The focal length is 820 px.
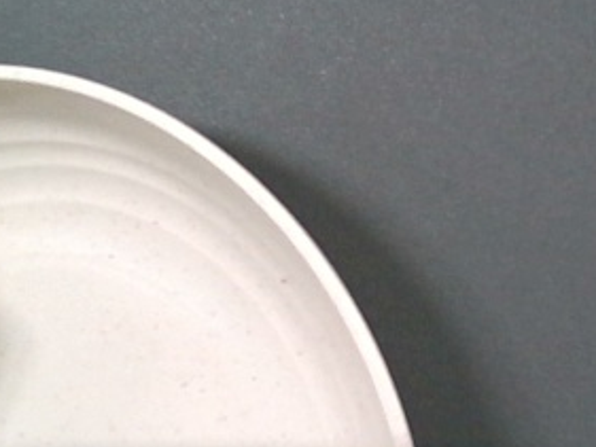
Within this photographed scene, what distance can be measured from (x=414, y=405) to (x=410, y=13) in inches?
3.26

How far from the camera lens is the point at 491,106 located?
0.17m

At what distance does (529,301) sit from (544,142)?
0.03 metres

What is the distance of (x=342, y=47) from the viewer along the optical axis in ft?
0.58

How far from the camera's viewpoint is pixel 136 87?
197 mm

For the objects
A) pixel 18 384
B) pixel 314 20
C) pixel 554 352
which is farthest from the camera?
pixel 18 384

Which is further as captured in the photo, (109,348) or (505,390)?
(109,348)

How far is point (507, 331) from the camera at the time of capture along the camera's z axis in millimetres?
164

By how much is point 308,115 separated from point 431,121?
2.7 cm

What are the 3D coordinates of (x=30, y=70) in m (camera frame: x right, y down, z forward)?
(-0.054, -0.032, 0.184)

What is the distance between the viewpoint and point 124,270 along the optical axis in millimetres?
196

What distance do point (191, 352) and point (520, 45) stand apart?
3.87 inches

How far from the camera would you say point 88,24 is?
202 mm

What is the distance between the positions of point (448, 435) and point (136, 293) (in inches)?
3.05

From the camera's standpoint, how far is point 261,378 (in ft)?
0.60

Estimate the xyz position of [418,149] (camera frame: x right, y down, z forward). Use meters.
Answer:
(0.026, -0.016, 0.172)

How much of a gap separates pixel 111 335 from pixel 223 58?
0.223ft

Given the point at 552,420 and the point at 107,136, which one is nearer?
the point at 552,420

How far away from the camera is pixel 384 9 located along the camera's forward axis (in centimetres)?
17.5

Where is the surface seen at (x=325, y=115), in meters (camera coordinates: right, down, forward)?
(0.007, -0.023, 0.180)

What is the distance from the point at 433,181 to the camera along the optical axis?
0.559 feet

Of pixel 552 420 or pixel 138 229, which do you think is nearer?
pixel 552 420

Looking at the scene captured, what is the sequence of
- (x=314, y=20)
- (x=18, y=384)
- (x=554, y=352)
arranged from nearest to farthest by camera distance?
(x=554, y=352)
(x=314, y=20)
(x=18, y=384)
